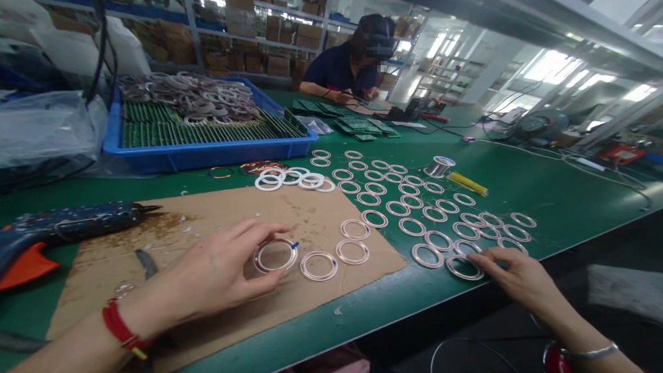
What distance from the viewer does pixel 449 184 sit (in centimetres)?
55.0

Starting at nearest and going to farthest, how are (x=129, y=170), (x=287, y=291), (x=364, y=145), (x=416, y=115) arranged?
(x=287, y=291), (x=129, y=170), (x=364, y=145), (x=416, y=115)

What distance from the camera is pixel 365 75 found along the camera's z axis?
3.988 ft

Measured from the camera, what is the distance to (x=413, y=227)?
39.1cm

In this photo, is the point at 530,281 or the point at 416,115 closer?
the point at 530,281

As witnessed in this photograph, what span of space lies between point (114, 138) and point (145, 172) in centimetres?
8.0

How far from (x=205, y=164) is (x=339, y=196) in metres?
0.281

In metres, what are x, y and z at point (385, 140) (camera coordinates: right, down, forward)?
(0.190, -0.215, 0.748)

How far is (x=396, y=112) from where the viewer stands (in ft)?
3.195

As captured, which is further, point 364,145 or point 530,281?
point 364,145

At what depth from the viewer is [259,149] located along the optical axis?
451 millimetres

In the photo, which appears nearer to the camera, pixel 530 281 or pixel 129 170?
pixel 530 281

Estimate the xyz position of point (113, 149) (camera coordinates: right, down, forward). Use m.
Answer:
(-0.341, -0.076, 0.324)

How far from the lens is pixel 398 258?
0.328 m

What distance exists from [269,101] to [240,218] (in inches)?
20.76

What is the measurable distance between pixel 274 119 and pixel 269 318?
517mm

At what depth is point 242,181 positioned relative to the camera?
1.368 ft

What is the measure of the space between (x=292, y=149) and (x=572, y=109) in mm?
1912

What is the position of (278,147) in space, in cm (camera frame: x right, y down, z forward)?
(-12.0, -11.5, 47.2)

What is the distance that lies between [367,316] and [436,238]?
0.214 meters

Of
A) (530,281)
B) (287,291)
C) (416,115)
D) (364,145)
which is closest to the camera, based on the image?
(287,291)

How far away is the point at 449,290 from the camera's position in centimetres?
30.3

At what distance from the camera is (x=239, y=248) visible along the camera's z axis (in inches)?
7.36
